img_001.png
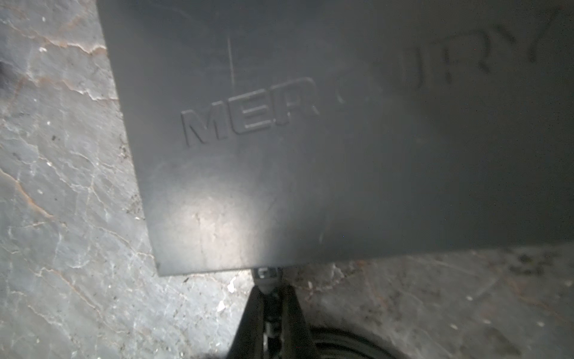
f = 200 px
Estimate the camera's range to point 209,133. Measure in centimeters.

7.4 cm

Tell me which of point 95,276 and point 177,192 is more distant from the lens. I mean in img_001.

Point 95,276

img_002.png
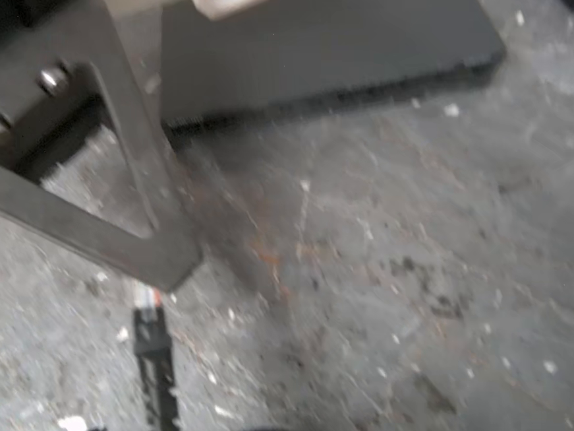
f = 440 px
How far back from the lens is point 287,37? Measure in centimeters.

23.5 cm

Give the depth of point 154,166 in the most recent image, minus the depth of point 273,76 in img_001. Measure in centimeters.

5.4 cm

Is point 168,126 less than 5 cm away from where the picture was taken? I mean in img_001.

No

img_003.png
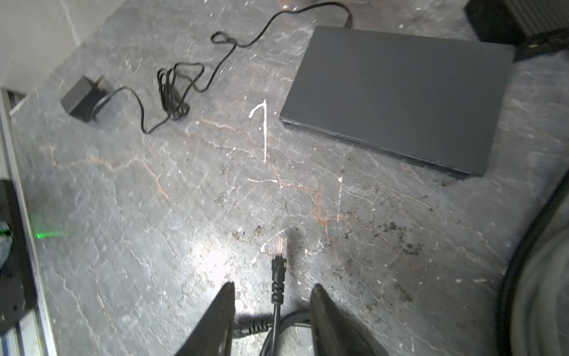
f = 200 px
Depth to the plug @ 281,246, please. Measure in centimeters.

18.3 cm

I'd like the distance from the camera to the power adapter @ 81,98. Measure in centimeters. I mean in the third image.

26.9 cm

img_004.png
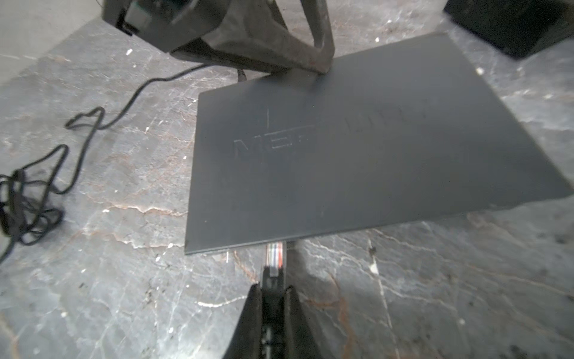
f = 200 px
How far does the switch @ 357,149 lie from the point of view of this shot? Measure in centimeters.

10.4 cm

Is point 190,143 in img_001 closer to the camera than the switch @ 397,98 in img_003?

Yes

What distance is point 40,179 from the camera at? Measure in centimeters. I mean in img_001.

12.3 cm

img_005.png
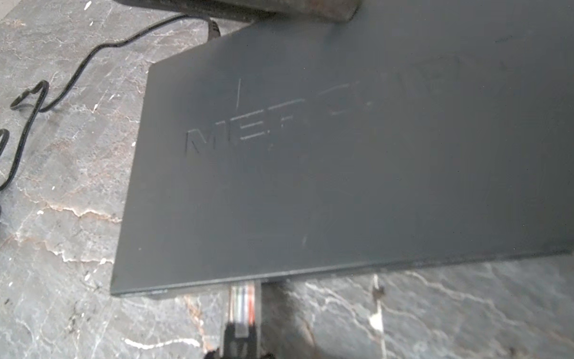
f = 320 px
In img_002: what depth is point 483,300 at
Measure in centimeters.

18.9 cm

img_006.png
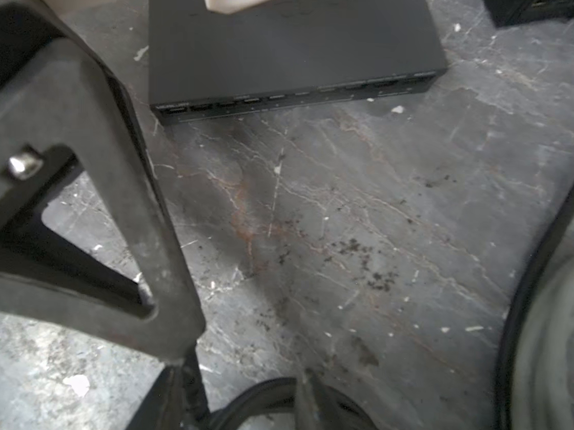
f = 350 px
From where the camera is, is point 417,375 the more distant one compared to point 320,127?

No

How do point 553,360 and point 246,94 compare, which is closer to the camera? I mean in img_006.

Point 553,360

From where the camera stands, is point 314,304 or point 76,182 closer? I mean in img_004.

Point 314,304

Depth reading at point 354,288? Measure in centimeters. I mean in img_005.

10.5 cm

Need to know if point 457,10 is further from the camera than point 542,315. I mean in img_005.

Yes

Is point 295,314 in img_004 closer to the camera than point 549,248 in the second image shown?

Yes

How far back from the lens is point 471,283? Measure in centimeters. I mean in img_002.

19.2 cm

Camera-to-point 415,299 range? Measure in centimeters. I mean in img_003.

15.0 cm

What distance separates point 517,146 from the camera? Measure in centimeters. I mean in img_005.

9.1 cm

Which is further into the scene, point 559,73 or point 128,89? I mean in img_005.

Point 128,89

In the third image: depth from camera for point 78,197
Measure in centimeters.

26.2 cm

